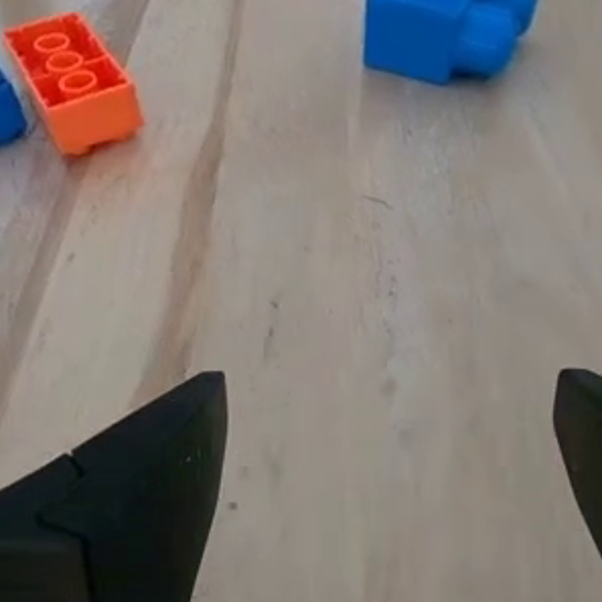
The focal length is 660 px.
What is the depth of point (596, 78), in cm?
27.6
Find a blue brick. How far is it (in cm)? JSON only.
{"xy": [450, 5], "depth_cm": 25.1}
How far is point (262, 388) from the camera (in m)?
0.177
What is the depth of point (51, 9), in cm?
31.7
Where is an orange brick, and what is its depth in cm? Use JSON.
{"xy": [76, 78], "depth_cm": 24.1}
